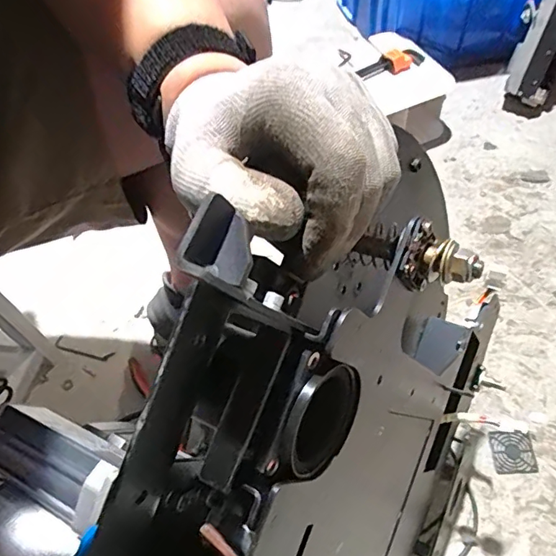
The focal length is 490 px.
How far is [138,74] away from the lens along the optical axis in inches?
11.19

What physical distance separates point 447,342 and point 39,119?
39.2 centimetres

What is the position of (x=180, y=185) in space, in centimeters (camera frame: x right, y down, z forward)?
(-3.8, -3.7, 21.0)

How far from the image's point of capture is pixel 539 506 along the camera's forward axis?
24.01 inches

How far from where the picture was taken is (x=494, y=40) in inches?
46.73

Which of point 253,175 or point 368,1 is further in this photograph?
point 368,1

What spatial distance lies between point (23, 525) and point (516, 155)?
3.560 ft

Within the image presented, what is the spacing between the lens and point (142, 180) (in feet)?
1.585

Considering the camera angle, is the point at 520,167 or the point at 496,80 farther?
the point at 496,80

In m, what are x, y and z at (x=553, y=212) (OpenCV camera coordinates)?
(0.545, -0.129, 0.928)

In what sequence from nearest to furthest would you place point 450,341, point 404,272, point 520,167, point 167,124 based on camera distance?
point 404,272 < point 167,124 < point 450,341 < point 520,167

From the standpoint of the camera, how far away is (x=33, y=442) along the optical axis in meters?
0.266

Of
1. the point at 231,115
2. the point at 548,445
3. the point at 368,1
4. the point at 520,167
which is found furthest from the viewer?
the point at 368,1

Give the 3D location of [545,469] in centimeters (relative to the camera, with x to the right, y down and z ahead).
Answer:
(37.8, 27.1, 63.8)

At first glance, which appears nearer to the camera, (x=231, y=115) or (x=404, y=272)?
(x=231, y=115)

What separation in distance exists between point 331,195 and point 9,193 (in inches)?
14.36

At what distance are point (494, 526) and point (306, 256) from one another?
583mm

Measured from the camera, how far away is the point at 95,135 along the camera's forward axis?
437 mm

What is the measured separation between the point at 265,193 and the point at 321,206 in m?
0.022

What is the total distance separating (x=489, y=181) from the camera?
1.000 meters

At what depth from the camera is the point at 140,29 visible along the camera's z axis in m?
0.287

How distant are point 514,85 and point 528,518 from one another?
0.966 m

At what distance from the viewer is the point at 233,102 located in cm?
20.8
